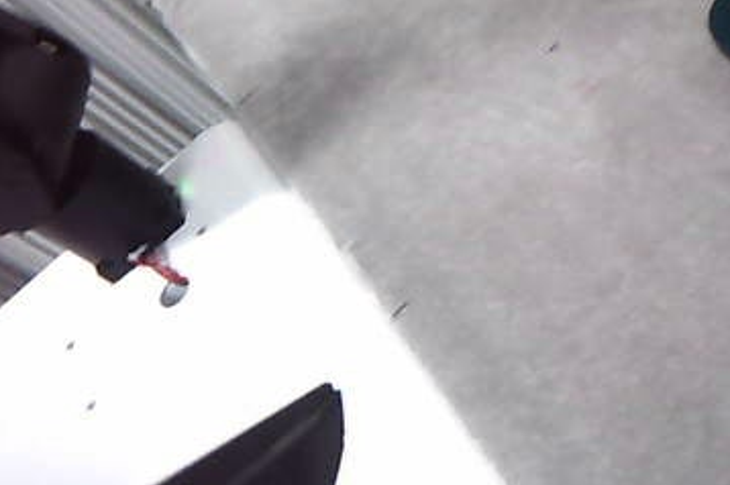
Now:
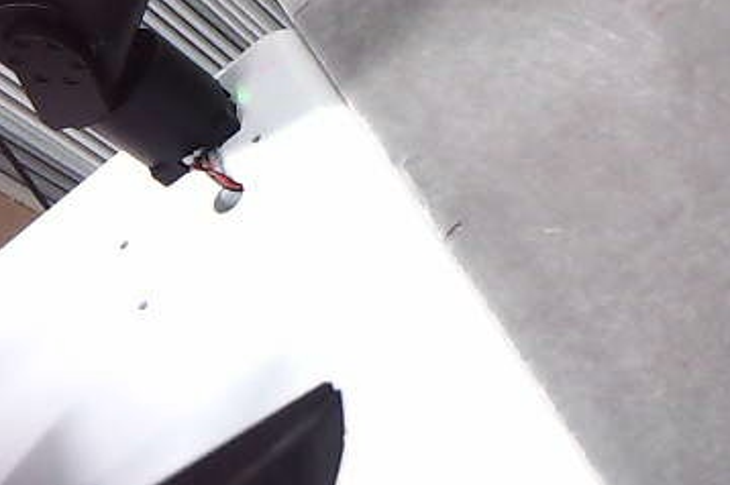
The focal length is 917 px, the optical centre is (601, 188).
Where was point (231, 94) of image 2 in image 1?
[174, 189]
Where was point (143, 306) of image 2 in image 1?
[91, 406]
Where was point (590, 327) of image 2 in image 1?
[536, 400]
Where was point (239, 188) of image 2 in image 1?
[185, 282]
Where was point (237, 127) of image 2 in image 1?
[181, 221]
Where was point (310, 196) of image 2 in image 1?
[256, 286]
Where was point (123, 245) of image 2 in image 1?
[70, 345]
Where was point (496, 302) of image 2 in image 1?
[444, 382]
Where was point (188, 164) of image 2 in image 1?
[134, 260]
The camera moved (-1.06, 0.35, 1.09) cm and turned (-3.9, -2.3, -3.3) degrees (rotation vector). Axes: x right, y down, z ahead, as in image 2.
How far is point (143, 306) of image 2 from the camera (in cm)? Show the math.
Same point in image 1: (91, 406)
Lens distortion: small
With the camera's turn undone = (91, 406) rotated by (3.9, 2.3, 3.3) degrees = (135, 310)
Parallax in x = 135 - 143 = -8 px, too small to triangulate
Depth ≈ 47.9 cm
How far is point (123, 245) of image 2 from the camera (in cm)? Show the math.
Same point in image 1: (70, 345)
Lens distortion: small
With the camera's turn undone = (70, 345) rotated by (3.9, 2.3, 3.3) degrees = (116, 250)
Parallax in x = 116 - 123 = -7 px, too small to triangulate
Depth ≈ 51.3 cm
